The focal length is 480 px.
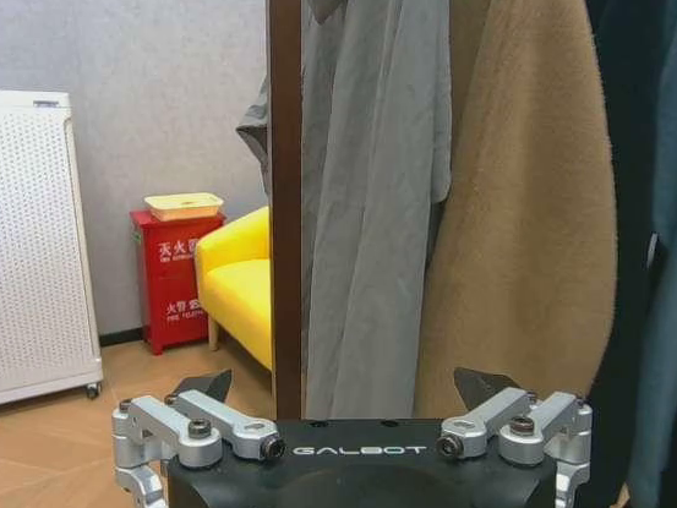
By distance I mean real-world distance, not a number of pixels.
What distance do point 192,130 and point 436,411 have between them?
6.127 feet

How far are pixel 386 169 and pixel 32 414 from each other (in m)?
1.628

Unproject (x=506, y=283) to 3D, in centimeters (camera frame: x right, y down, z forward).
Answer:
(13.7, 2.4, 39.8)

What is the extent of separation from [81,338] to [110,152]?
74.7 cm

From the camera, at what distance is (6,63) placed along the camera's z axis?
159.1 cm

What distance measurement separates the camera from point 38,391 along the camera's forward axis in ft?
4.858

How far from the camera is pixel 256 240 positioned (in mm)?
1923

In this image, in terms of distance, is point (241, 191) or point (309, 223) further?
point (241, 191)

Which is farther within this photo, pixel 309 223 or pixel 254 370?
pixel 254 370

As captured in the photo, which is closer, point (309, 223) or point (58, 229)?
point (309, 223)

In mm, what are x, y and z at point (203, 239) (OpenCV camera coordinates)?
(-520, -56, 1843)

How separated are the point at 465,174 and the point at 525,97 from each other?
0.228 ft

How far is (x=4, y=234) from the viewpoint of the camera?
1332mm

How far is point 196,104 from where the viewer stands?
1995 mm

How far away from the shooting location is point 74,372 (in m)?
1.526

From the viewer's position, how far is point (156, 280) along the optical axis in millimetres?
1820

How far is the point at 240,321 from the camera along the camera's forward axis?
1615mm

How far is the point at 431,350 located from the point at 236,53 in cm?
196.0

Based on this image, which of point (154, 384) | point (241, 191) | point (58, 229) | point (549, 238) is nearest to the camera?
point (549, 238)

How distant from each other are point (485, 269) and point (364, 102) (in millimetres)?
185

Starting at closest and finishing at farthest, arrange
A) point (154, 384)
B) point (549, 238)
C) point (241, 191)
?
point (549, 238) < point (154, 384) < point (241, 191)

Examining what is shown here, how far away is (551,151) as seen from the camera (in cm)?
37.3

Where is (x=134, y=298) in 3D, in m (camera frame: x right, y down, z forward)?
(-0.876, 0.189, 2.021)
